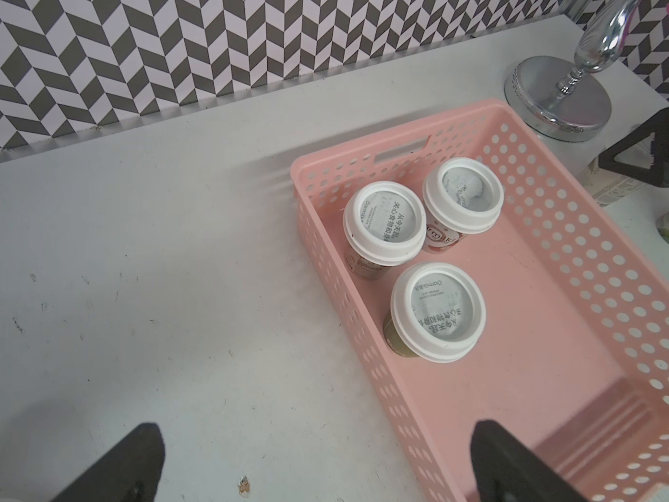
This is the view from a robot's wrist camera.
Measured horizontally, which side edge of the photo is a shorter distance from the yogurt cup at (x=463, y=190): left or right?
right
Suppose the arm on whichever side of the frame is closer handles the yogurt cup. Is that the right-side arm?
yes
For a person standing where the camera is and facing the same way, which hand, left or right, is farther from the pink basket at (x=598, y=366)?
left
